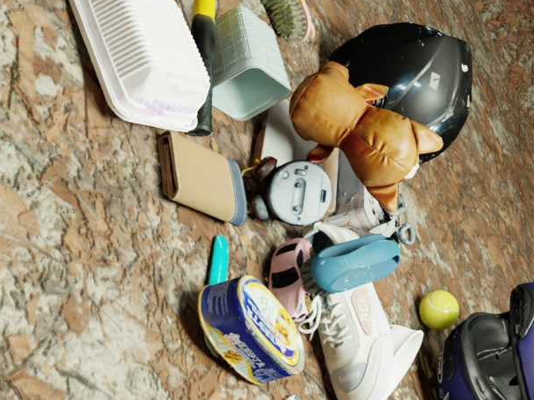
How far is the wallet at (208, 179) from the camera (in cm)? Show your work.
Edges: (159, 135), (242, 224)
Real span ~ 13.7 cm
Apparent span = sqrt((242 - 159)**2 + (224 - 135)**2) = 122 px
Focal length ~ 810 px
Distance = focal length * real span / apparent span = 810 * 13.7 / 122 = 91.0 cm
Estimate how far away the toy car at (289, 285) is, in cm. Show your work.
Edges: (298, 237), (296, 323)
Real span ~ 10.1 cm
Apparent span = sqrt((298 - 296)**2 + (323 - 237)**2) = 86 px
Distance = focal length * real span / apparent span = 810 * 10.1 / 86 = 95.1 cm
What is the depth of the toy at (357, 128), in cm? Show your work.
Edges: (295, 88), (413, 175)
Real span ~ 19.2 cm
Apparent span = sqrt((413 - 295)**2 + (175 - 88)**2) = 147 px
Distance = focal length * real span / apparent span = 810 * 19.2 / 147 = 105.8 cm
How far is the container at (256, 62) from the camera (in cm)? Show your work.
Edges: (244, 5), (244, 120)
Real span ~ 14.9 cm
Apparent span = 120 - 5 = 115 px
Distance = focal length * real span / apparent span = 810 * 14.9 / 115 = 104.9 cm
